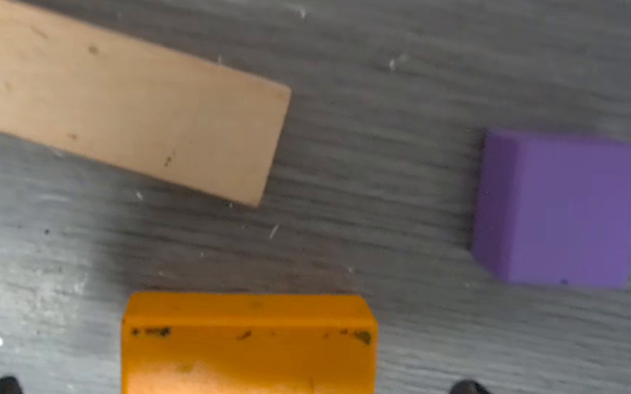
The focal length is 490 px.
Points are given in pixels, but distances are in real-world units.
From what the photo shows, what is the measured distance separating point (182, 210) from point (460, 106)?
0.071 meters

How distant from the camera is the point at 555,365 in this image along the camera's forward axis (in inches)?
5.72

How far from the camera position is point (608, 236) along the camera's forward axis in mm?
120

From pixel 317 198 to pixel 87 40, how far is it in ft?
0.207

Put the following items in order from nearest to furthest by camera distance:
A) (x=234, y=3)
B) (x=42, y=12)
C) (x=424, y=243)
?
(x=42, y=12), (x=234, y=3), (x=424, y=243)

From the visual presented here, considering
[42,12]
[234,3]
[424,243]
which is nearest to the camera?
[42,12]

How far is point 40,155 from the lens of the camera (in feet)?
0.347

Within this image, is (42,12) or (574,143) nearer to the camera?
(42,12)

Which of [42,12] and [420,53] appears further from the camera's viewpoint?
[420,53]

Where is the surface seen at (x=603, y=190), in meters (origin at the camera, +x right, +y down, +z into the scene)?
(0.061, -0.002, 0.117)

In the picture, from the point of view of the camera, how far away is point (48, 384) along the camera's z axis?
0.400 feet

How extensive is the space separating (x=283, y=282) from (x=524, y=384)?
7.0cm

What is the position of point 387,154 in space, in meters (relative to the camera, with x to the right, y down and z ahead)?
(0.016, -0.010, 0.122)

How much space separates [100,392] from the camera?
0.125 m

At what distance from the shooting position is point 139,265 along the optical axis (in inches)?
4.62

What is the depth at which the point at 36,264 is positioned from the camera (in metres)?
0.113

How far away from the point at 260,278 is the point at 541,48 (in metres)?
0.085

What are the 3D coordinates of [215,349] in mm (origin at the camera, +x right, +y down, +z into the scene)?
(-23, 31, 111)

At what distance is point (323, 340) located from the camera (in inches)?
4.55

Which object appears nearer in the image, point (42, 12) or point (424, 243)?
point (42, 12)

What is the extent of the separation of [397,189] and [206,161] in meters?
0.049

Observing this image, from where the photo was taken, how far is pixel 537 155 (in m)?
0.112

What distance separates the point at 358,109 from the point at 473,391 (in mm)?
58
